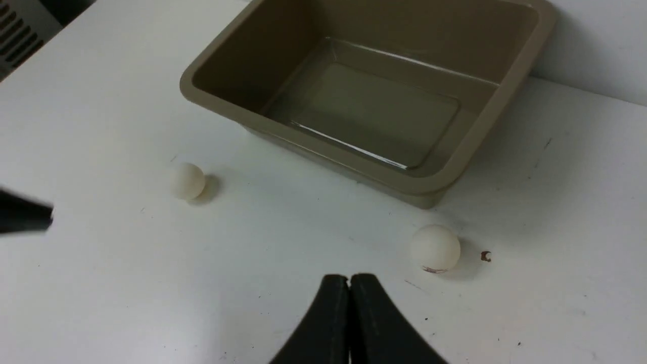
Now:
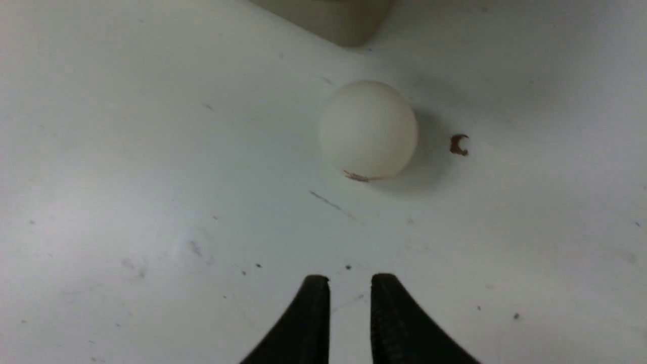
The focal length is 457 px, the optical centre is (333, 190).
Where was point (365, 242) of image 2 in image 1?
[435, 306]
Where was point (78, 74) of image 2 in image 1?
[289, 222]
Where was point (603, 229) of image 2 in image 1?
[565, 301]
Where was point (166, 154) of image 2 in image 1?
[332, 261]
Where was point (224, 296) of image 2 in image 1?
hidden
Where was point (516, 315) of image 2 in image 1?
[519, 343]
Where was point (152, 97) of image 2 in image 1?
[325, 233]
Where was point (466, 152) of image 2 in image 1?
[489, 260]
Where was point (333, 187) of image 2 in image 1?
[418, 277]
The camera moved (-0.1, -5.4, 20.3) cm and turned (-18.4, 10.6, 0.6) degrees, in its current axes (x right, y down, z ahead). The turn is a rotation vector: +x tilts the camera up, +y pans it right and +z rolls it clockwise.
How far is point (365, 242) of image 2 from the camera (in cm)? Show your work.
Match in image 1: (435, 306)
Lens distortion: small
With the camera's turn undone = (435, 306) rotated by (18.4, -10.6, -0.6) degrees = (347, 155)
Shift in y = 155 - 242 = -87 px
Pixels from centre = 155 - 190 = -35 px
Depth = (focal length * move down - pixels from centre * move ahead) / shift = (457 * (-5.4) - (-35) * 20.3) / (-87) = (-2467.8 - (-710.5)) / (-87) = -1757.3 / (-87) = 20.2 cm
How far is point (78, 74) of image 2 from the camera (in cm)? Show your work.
Match in image 1: (289, 222)
Lens distortion: small
With the camera's turn undone = (289, 222) rotated by (18.4, -10.6, -0.6) degrees = (197, 72)
Shift in x = 197 - 78 = 119 px
Pixels from centre = 197 - 333 = -136 px
Depth = (focal length * move right - pixels from centre * move ahead) / shift = (457 * (-0.1) - (-136) * 20.3) / 119 = (-45.7 - (-2760.8)) / 119 = 2715.1 / 119 = 22.8 cm
